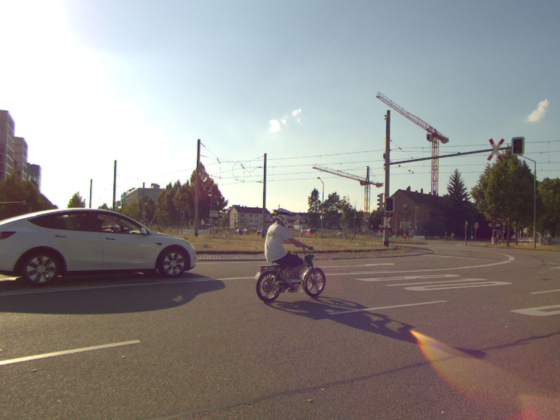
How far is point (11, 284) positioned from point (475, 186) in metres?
54.5

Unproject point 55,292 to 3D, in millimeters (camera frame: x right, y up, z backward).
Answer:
(-4439, -1565, -8250)

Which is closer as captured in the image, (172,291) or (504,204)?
(172,291)

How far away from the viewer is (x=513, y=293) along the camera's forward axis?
370 inches

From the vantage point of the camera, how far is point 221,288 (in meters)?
8.91

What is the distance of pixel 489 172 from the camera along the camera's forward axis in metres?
52.0

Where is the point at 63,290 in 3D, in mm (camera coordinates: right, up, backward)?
(-4574, -1637, -8778)

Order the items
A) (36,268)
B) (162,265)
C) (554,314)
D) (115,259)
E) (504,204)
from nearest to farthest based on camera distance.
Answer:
(554,314)
(36,268)
(115,259)
(162,265)
(504,204)

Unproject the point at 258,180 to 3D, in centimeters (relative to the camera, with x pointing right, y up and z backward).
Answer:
(-227, 301, -4456)

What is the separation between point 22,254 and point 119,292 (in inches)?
83.8

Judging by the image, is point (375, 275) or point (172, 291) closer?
point (172, 291)

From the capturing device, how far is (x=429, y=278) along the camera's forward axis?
11.6 m

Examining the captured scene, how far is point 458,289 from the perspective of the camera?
9.74m

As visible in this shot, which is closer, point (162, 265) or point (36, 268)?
point (36, 268)

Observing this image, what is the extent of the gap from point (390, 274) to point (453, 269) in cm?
318

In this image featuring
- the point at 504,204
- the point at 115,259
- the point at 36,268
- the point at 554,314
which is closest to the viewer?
the point at 554,314

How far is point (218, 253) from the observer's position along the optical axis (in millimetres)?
16600

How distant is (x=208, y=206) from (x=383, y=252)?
6002cm

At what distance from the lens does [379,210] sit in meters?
27.2

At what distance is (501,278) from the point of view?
1198cm

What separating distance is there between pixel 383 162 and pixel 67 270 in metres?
22.1

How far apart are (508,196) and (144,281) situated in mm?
50673

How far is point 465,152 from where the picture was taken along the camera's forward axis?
25577 millimetres
